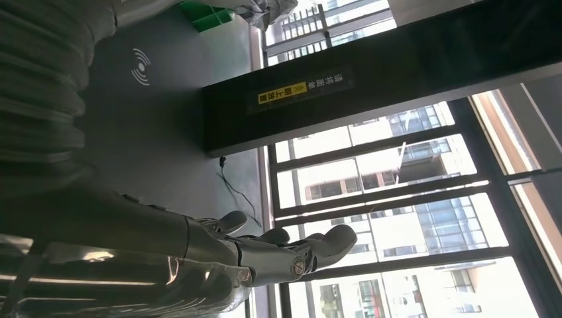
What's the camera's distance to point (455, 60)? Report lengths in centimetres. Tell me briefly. 49.1 cm from the camera.
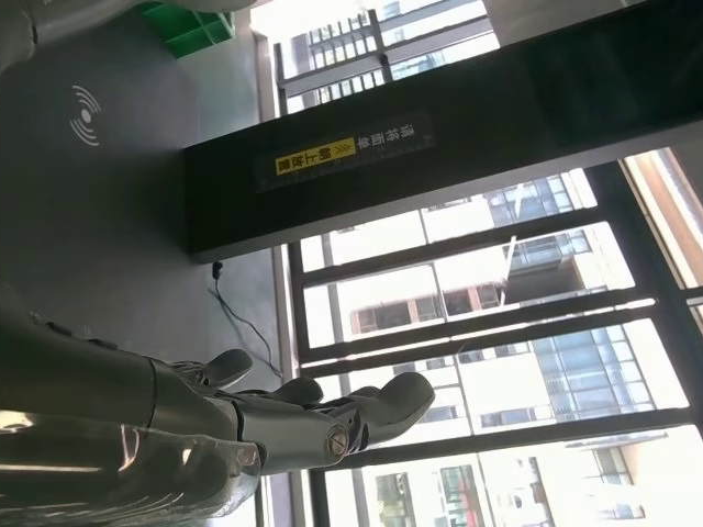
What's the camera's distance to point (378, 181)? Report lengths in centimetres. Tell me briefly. 53.4 cm from the camera.
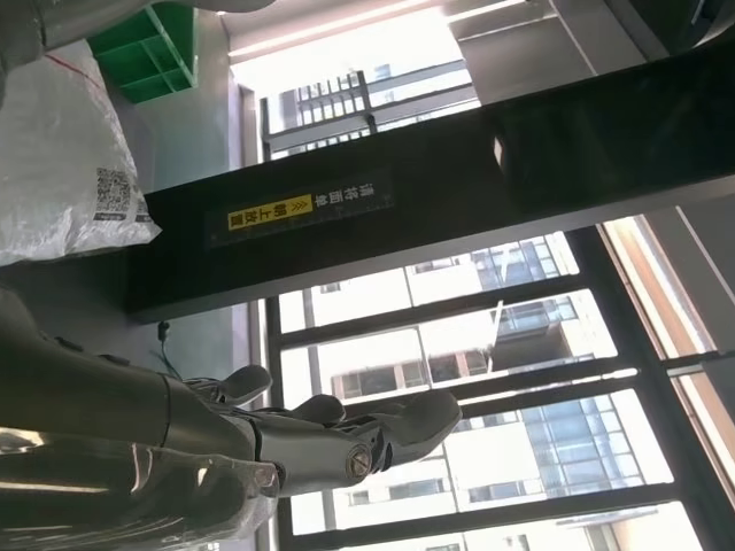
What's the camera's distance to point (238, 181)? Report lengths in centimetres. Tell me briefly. 57.1 cm from the camera.
